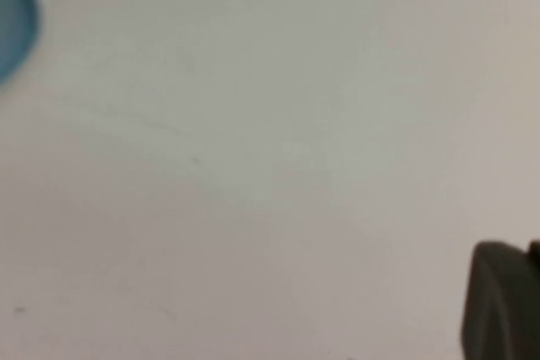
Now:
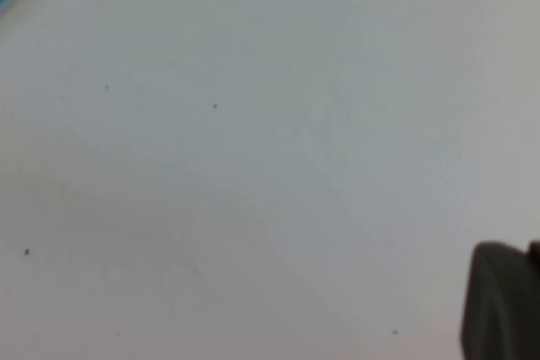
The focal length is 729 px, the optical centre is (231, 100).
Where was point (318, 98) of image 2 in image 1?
[304, 147]
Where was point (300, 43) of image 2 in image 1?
[286, 94]
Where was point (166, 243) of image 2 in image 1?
[165, 298]
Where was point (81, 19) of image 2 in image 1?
[82, 85]
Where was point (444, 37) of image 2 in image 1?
[422, 78]
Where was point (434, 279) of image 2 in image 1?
[412, 318]
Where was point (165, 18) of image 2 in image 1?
[160, 78]
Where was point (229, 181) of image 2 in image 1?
[221, 234]
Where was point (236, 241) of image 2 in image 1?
[229, 292]
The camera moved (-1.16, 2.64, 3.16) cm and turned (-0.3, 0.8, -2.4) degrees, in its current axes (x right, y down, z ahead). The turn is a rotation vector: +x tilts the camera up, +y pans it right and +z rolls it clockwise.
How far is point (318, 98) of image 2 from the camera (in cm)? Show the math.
Match in image 1: (304, 147)
Lens distortion: small
Without the rotation = (304, 147) rotated by (0.3, -0.8, 2.4) degrees = (292, 146)
Shift in y = 146 − 98 = 48 px
Pixels from centre = 146 − 100 = 46 px
Depth = (focal length × move down − pixels from centre × move ahead) ÷ shift = (729 × 2.64 − 46 × 3.16) ÷ 48 = (1924.56 − 145.36) ÷ 48 = 1779.2 ÷ 48 = 37.1 cm
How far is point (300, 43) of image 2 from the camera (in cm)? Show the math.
Match in image 1: (286, 94)
Lens distortion: small
Without the rotation = (286, 94) rotated by (0.3, -0.8, 2.4) degrees = (276, 92)
Shift in y = 92 − 43 = 49 px
Pixels from centre = 92 − 100 = -8 px
Depth = (focal length × move down − pixels from centre × move ahead) ÷ shift = (729 × 2.64 − (-8) × 3.16) ÷ 49 = (1924.56 − (-25.28)) ÷ 49 = 1949.84 ÷ 49 = 39.8 cm
